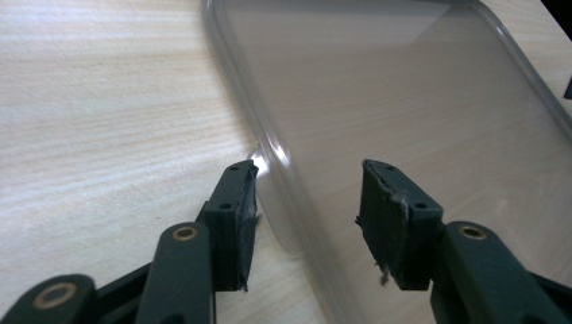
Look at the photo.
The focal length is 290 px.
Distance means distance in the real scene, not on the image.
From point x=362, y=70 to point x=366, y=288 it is 122 mm.
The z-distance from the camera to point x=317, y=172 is 132 mm.
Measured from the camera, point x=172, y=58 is 124 mm away.
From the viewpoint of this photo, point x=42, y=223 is 84 mm away.
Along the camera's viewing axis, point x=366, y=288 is 122 mm out.
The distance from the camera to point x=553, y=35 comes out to 406 mm.
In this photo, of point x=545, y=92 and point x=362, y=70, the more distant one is point x=545, y=92.
